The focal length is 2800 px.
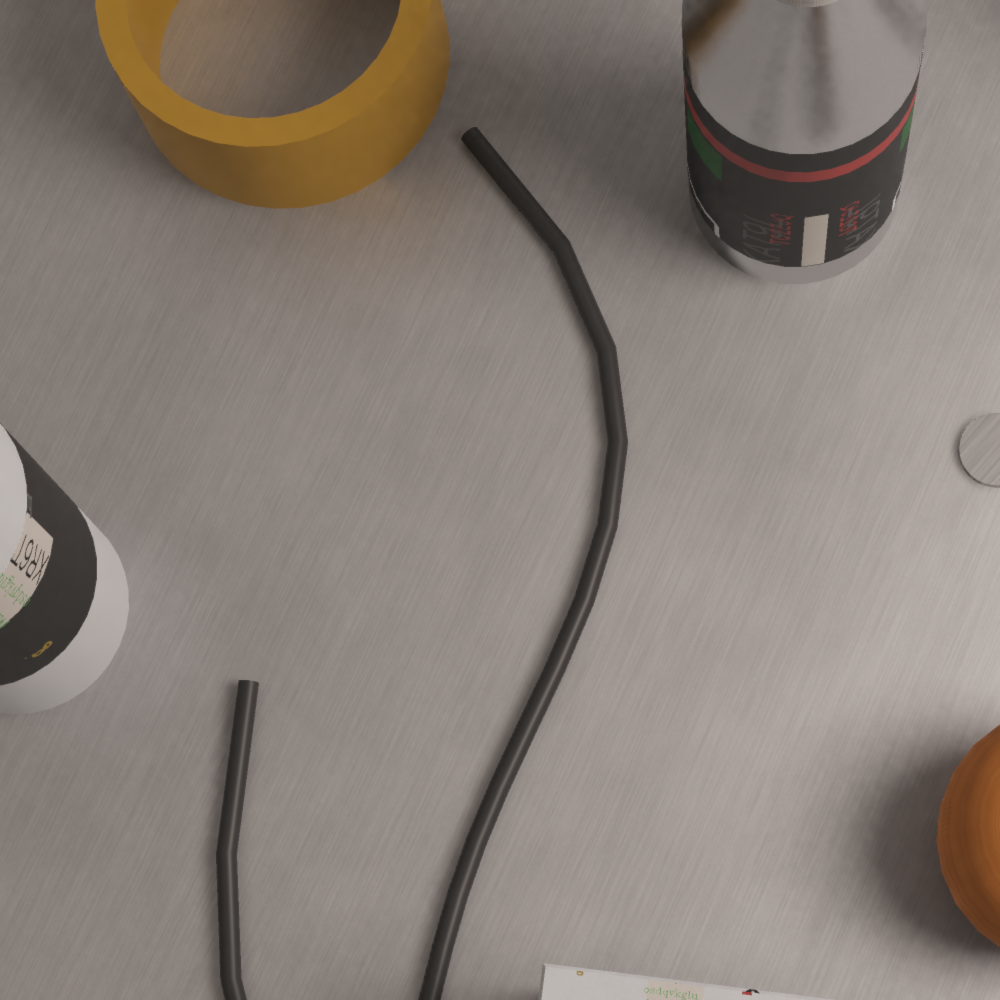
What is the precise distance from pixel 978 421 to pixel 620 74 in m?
0.143

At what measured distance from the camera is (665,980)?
2.153 ft

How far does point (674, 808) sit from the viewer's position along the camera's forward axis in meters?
0.744

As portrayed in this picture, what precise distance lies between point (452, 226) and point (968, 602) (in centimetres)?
17.8

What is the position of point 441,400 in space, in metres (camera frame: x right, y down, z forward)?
(-0.016, -0.028, 0.777)

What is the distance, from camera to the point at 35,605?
68.7 centimetres

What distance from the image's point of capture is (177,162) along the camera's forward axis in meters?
0.790

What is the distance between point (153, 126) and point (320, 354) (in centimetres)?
7.8

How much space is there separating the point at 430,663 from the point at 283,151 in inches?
5.65

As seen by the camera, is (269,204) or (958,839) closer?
(958,839)

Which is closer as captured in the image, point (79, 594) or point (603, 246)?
point (79, 594)

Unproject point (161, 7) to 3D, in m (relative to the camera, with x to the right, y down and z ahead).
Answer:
(-0.097, -0.141, 0.802)

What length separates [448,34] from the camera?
0.800m

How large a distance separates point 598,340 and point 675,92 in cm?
7.8

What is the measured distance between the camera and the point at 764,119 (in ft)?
2.184

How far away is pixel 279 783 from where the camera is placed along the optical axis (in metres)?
0.754

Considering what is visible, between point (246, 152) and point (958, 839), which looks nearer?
point (958, 839)

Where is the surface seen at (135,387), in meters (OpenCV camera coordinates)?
(-0.102, -0.032, 0.785)

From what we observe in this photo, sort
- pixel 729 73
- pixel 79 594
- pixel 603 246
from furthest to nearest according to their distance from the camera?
pixel 603 246, pixel 79 594, pixel 729 73

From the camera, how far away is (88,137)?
80.5 centimetres

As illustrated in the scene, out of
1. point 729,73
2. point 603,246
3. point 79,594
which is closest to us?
point 729,73

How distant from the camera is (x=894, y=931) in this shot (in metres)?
0.732

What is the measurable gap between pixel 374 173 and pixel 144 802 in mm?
187
